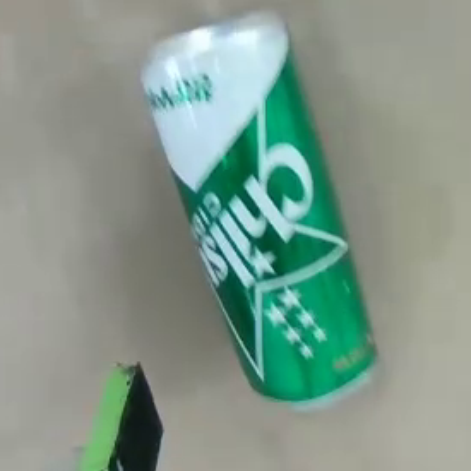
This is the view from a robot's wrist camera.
For the green can seen at x=259, y=209, the width is 4.9 centimetres.
The z-distance from the camera to the green can seen at x=259, y=209 is 19.7 centimetres.
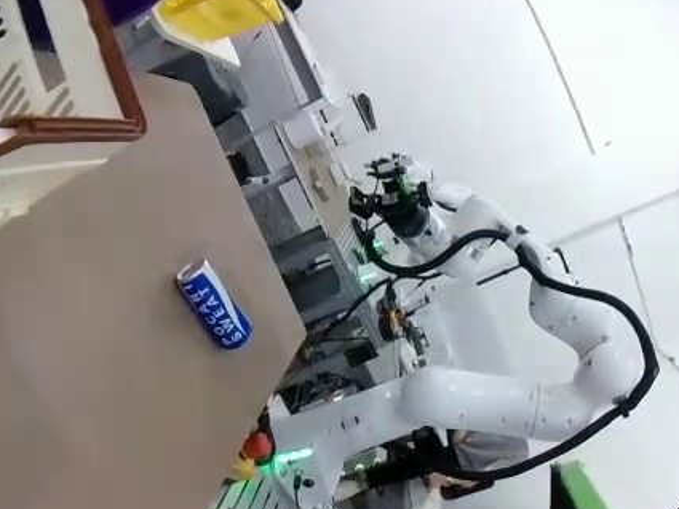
For the loose blue can seen at x=211, y=307, the width is 5.6 centimetres.
The z-distance from the camera to the loose blue can seen at x=211, y=307 is 78.0 centimetres.
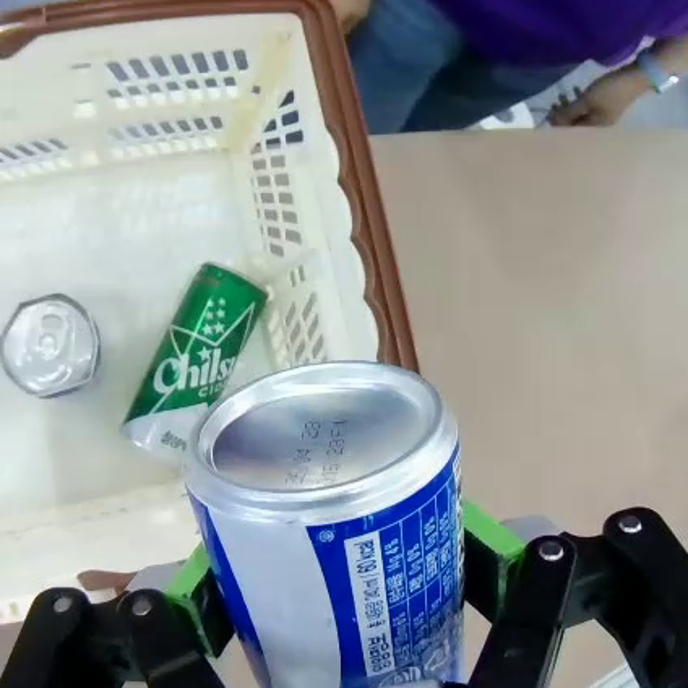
The z-distance from the camera to the green can seen at x=195, y=357 is 37.1 centimetres.
